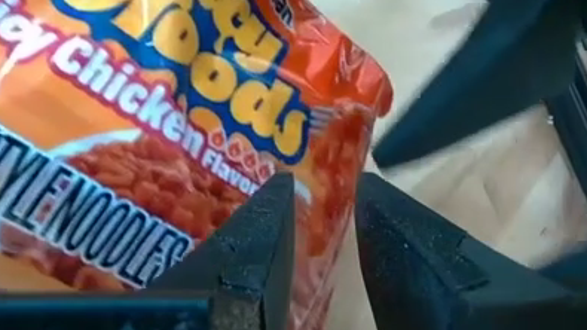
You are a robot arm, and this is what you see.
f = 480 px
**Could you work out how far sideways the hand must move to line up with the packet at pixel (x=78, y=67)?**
Left by 2.0 inches

